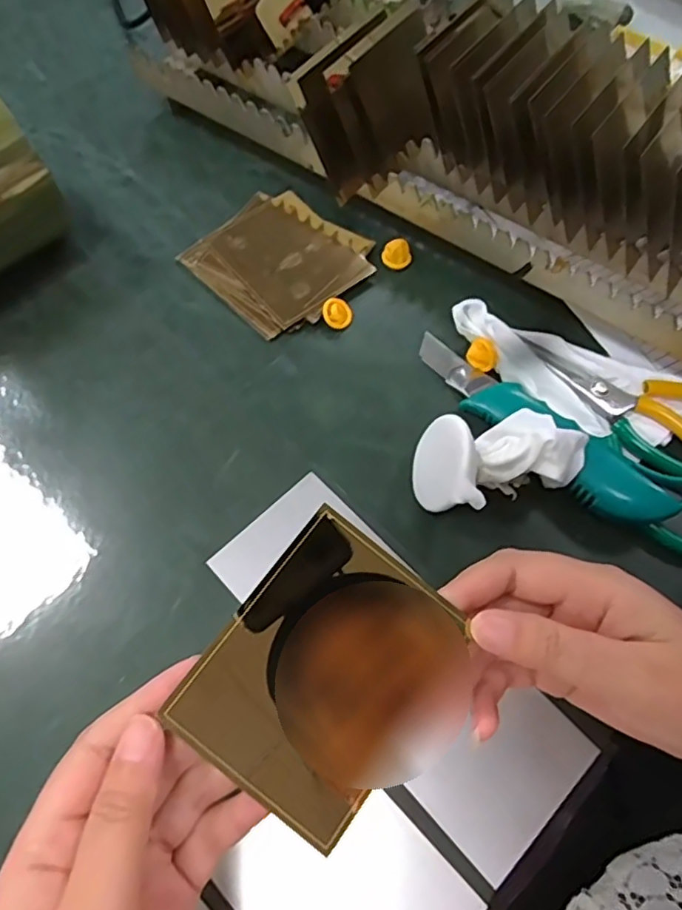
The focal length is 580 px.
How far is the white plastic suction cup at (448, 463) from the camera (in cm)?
32.1
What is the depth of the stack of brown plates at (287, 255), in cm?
40.6
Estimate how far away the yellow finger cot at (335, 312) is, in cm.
38.6
